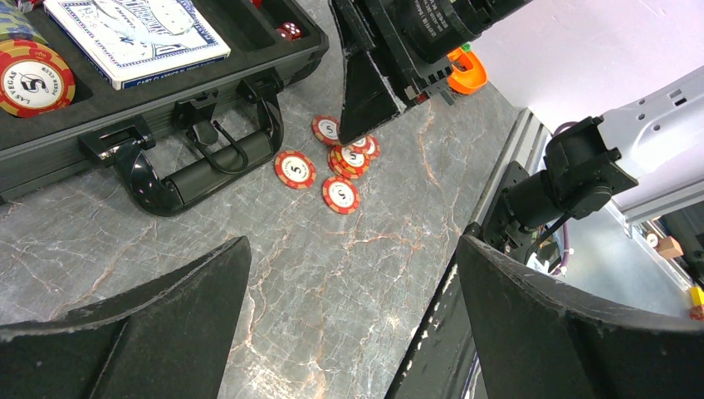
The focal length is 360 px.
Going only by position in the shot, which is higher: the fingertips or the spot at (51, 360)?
the fingertips

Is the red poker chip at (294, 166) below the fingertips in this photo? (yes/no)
no

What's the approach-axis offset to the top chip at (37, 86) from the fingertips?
~97 millimeters

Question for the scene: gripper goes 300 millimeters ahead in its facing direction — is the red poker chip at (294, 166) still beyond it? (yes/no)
no

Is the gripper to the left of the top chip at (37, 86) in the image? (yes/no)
no

